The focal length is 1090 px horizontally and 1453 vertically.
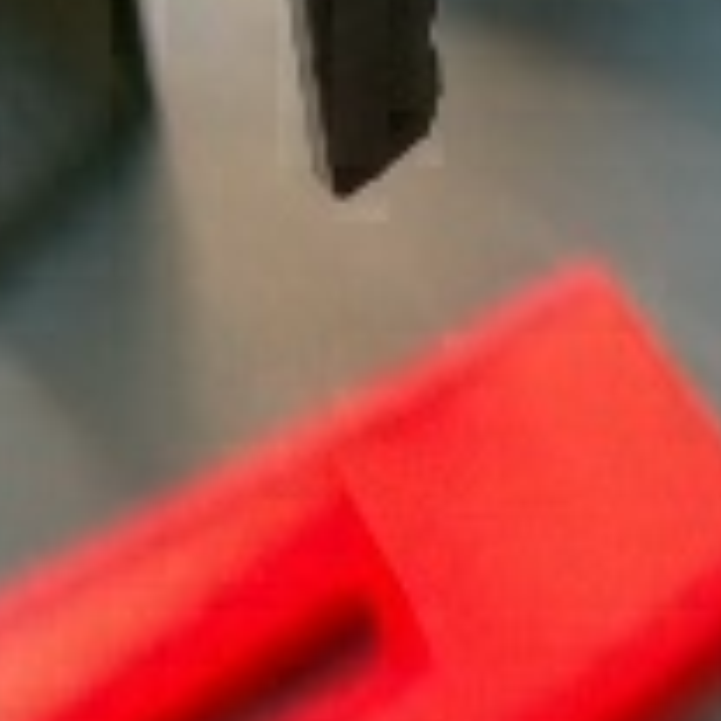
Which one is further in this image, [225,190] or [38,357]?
[225,190]

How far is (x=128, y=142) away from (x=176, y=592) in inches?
3.61

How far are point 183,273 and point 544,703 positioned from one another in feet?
0.32

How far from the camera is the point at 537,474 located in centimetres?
14.9

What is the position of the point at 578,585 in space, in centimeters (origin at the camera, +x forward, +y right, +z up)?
(13.9, 2.9, -2.2)

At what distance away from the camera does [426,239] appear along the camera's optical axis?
0.20 m

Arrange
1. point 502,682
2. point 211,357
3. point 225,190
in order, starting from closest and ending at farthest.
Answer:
point 502,682 < point 211,357 < point 225,190

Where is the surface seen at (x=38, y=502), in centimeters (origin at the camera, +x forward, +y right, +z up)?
(17.5, -4.9, -1.7)

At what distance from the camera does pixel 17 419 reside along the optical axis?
0.602 feet

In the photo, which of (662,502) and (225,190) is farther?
(225,190)

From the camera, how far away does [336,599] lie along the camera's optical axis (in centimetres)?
15.0

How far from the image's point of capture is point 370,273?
0.20 meters

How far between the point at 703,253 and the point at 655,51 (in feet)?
0.15

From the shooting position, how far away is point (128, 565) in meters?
0.14

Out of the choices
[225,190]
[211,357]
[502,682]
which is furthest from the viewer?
[225,190]

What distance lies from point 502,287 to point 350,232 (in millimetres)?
29

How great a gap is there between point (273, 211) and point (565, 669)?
98mm

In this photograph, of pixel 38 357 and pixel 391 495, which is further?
pixel 38 357

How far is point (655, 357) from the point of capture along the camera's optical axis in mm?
159

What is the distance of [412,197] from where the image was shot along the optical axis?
20.9 centimetres

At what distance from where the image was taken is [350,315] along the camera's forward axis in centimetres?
19.4

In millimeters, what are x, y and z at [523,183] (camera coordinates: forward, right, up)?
(211, 32, 25)

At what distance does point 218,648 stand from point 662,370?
70mm
